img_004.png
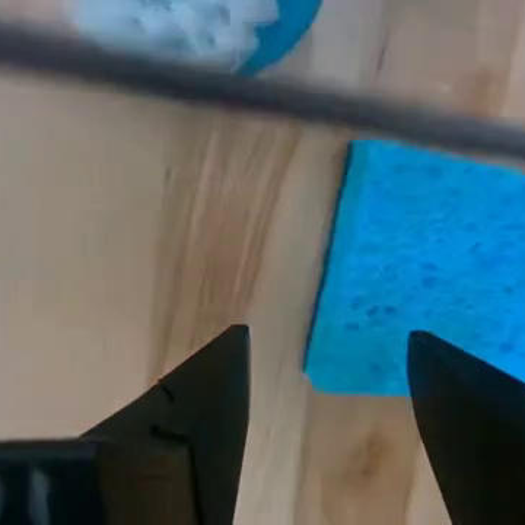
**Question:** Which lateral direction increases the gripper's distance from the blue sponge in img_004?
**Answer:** Left

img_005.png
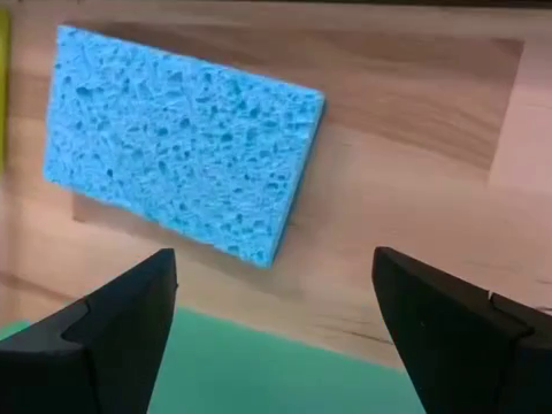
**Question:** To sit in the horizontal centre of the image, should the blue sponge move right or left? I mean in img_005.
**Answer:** Right

